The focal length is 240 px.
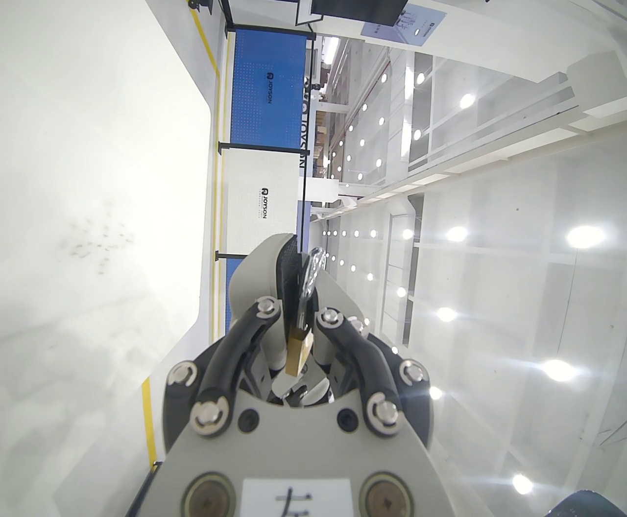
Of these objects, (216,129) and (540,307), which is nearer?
(216,129)

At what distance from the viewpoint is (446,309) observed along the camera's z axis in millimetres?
7503

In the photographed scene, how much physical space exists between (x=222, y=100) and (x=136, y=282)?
3.340 metres

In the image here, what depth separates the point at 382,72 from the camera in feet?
30.235

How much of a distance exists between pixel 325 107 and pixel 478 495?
15.067 meters

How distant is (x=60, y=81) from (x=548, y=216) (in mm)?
8169

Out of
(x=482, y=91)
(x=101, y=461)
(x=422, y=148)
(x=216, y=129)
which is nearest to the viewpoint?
(x=101, y=461)

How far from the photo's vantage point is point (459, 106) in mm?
6575

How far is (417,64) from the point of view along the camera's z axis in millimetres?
7699

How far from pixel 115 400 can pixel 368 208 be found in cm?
1092.4

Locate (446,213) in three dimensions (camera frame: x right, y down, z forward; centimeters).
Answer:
(479.2, -154.6, 779.9)

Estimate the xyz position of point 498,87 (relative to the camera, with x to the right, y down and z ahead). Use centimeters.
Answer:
(510.8, -451.3, 569.5)

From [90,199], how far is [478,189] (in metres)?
8.901

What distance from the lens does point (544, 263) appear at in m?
5.423

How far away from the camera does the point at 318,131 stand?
1115.6cm

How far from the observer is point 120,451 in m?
1.329

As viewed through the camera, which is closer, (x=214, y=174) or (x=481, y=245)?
(x=214, y=174)

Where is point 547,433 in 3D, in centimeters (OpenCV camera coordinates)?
(568.8, 408.5, 482.3)

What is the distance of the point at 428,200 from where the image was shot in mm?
8484

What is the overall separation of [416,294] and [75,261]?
949.5 cm

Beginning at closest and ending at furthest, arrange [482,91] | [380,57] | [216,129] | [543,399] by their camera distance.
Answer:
[216,129]
[543,399]
[482,91]
[380,57]

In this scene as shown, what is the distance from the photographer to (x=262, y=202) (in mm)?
3147
